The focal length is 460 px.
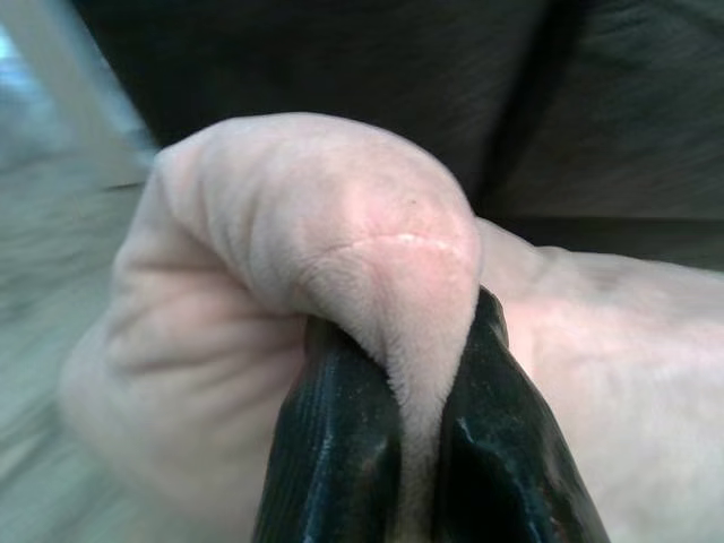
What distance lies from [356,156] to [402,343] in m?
0.03

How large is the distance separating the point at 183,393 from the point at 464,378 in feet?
0.26

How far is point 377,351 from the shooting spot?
0.198 ft

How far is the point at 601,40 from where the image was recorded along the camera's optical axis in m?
0.19

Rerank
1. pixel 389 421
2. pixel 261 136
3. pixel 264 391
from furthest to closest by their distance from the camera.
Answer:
pixel 264 391 > pixel 261 136 > pixel 389 421

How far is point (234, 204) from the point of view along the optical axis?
0.09 meters

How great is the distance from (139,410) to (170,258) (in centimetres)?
4.1

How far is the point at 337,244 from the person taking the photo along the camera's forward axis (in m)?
0.06

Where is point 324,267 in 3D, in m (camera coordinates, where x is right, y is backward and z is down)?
(-0.005, -0.063, 0.000)

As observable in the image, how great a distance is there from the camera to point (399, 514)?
6.1cm

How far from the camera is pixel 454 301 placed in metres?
0.06

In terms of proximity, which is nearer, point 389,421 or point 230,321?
point 389,421

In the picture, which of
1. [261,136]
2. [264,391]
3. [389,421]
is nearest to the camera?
[389,421]

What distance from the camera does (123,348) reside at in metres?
0.12

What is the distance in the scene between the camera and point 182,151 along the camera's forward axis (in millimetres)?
103

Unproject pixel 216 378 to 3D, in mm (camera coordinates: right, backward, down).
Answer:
(-36, -111, 27)

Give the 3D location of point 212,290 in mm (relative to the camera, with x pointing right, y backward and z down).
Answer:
(-36, -109, 6)

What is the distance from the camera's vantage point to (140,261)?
0.367 ft

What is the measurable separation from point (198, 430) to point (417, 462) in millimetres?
73

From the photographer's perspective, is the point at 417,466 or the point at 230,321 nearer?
the point at 417,466

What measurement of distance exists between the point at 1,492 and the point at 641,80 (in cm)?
57.7

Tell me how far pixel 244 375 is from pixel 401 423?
6.3 centimetres

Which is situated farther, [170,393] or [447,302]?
[170,393]
